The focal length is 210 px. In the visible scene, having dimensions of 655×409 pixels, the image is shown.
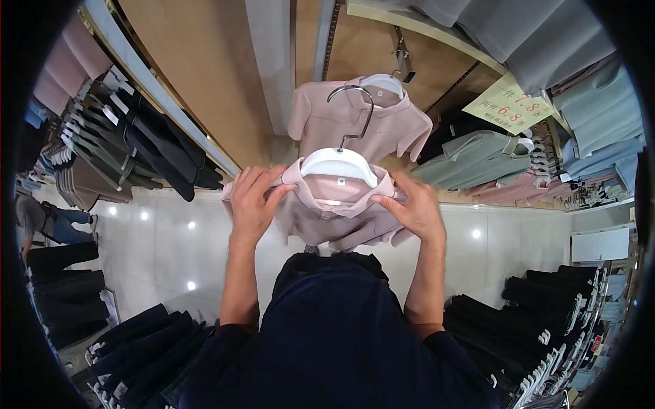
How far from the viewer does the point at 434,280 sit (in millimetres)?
342

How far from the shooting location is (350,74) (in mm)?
764

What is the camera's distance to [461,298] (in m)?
1.52

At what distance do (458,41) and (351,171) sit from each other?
33.2 centimetres

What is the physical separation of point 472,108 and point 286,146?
55.84 inches

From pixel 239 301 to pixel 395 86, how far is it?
606mm

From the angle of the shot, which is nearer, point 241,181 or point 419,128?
point 241,181

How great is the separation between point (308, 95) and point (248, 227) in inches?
16.96

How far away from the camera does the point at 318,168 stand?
29.5 cm

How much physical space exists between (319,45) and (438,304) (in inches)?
34.22

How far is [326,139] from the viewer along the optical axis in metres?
0.81

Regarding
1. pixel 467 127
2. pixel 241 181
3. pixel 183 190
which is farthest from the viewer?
pixel 467 127

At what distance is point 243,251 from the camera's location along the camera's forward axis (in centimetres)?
33.2

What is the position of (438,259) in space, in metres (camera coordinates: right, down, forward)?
(0.189, 0.109, 0.331)

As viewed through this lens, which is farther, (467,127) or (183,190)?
(467,127)

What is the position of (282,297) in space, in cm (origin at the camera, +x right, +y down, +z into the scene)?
(-10.7, 20.3, 38.9)

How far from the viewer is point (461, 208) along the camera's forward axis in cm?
177.5

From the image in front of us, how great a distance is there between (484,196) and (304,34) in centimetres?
181.9

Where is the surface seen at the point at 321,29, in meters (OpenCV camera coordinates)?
(-0.041, -0.587, 0.540)

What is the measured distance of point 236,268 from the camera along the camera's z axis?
33.4 centimetres

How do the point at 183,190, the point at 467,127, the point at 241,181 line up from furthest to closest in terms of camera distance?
the point at 467,127 > the point at 183,190 > the point at 241,181

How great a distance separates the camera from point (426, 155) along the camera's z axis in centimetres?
122.7
